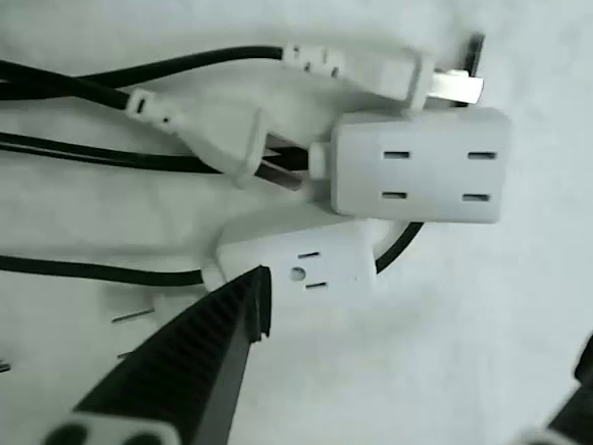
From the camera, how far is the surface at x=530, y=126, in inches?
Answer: Approx. 5.7 in.
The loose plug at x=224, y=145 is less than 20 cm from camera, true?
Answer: Yep.
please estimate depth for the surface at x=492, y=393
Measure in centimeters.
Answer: Approx. 20.1 cm.
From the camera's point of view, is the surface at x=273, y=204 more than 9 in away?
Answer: Nope.
